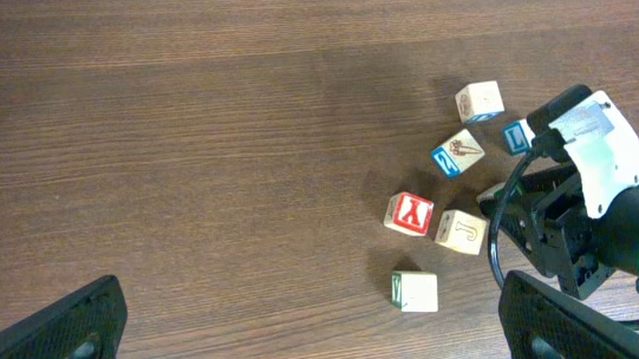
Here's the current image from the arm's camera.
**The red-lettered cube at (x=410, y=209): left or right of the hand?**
right

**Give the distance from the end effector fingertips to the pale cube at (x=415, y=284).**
25.0 cm

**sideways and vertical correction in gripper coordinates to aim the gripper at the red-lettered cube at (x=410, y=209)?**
8.2 cm right / 11.3 cm down

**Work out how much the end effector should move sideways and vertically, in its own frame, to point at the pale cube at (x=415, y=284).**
8.3 cm right / 16.2 cm down

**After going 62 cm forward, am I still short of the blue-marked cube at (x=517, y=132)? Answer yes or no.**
no

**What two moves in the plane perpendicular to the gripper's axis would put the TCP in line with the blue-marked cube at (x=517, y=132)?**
19.3 cm right / 6.6 cm down

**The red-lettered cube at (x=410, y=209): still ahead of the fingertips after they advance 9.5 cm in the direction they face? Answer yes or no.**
yes

